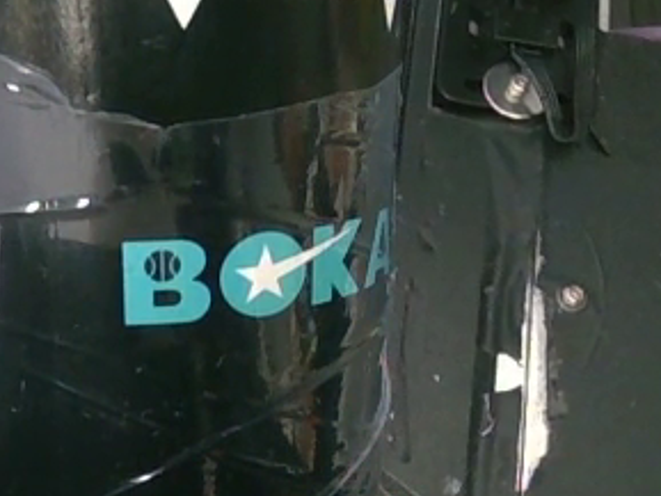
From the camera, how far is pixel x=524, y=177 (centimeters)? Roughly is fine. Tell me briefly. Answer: About 41 cm from the camera.
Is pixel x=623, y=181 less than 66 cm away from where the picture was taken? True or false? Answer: true
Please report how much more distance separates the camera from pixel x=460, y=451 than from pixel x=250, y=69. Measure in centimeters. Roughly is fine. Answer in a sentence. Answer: It's 27 cm deeper.
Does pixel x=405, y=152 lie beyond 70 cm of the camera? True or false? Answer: false
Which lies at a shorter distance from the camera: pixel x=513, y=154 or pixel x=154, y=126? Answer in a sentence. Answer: Pixel x=154, y=126 sits closer.
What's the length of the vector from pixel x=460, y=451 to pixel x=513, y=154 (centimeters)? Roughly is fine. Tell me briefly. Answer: About 14 cm, straight-line.
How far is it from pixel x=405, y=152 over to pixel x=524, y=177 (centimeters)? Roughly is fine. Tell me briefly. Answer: ~5 cm
